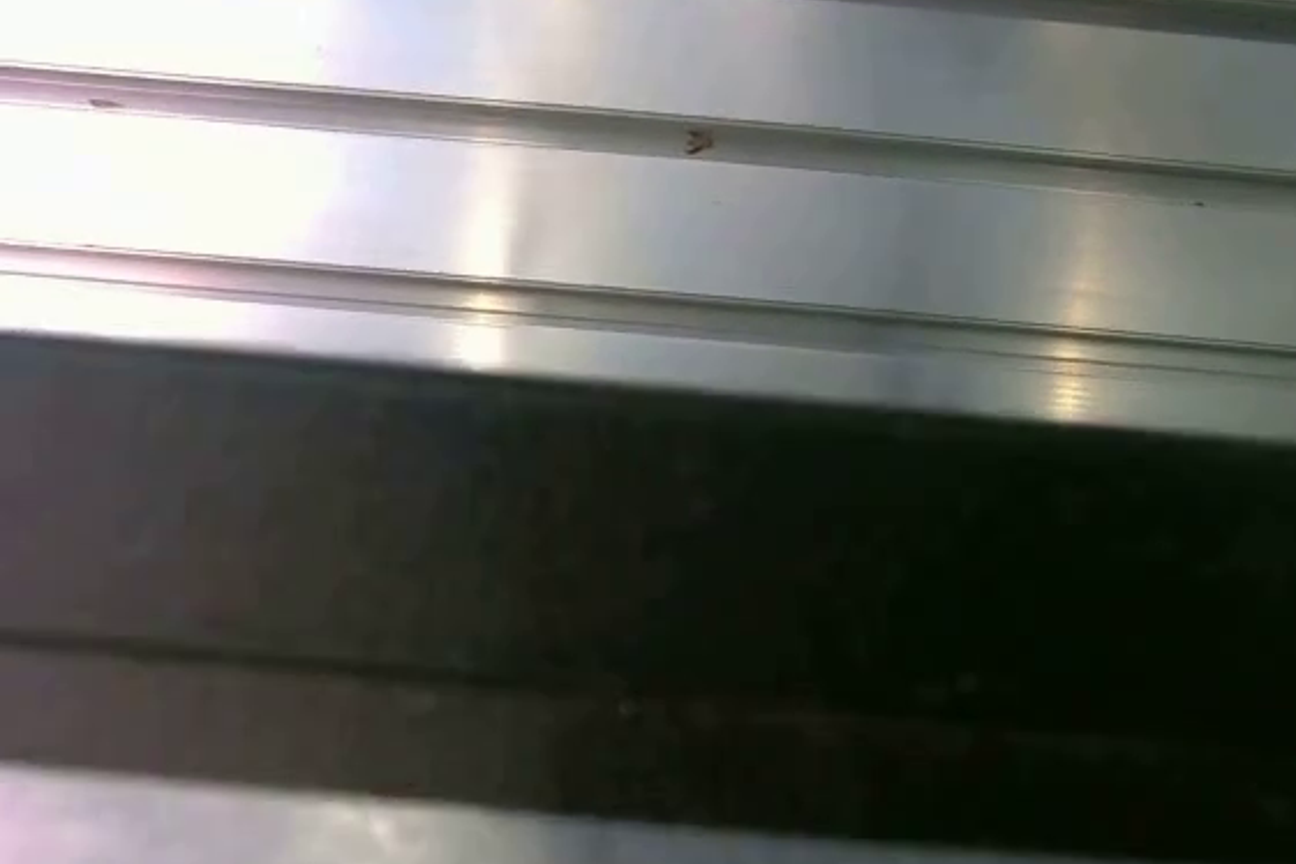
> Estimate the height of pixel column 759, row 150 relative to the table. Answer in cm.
It's 0.0 cm up.
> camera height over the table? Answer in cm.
It's 19.9 cm up.
